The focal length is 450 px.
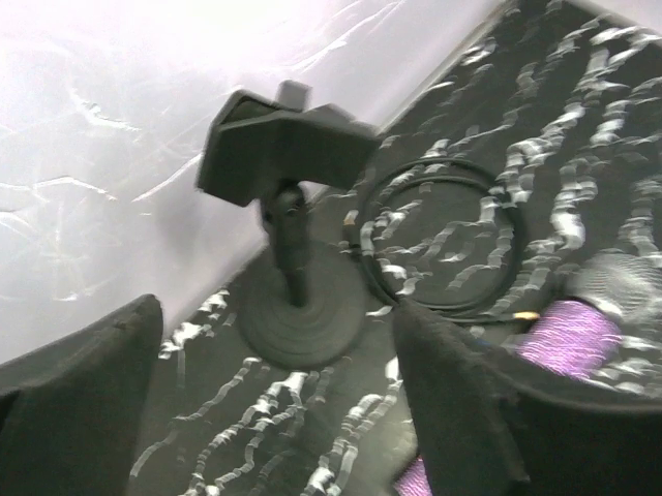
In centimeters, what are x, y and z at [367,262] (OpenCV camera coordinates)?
(2.9, 1.3, 38.0)

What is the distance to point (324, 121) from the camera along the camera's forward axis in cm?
16.2

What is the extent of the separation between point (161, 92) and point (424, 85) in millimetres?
316

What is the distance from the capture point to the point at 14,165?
0.17 metres

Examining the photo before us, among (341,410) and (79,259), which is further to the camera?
(341,410)

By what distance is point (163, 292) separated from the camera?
324 mm

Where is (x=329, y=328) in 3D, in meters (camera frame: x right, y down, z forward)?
(-0.002, 0.063, 0.354)

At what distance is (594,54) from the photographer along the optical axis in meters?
0.47

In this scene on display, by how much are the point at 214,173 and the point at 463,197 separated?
1.004ft

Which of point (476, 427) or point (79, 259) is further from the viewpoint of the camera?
point (79, 259)

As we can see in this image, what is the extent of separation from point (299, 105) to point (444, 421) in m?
0.12

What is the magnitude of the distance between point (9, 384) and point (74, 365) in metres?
0.01

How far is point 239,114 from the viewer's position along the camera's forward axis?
0.468ft

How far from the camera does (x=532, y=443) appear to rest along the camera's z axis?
7.2 centimetres

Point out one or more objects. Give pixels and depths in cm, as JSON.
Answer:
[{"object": "purple glitter microphone", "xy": [577, 333], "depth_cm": 31.9}, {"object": "black round-based mic post", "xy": [300, 310], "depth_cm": 35.7}]

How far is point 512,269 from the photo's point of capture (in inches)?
14.87

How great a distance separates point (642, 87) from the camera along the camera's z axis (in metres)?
0.45

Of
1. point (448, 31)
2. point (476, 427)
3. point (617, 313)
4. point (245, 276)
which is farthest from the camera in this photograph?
point (448, 31)
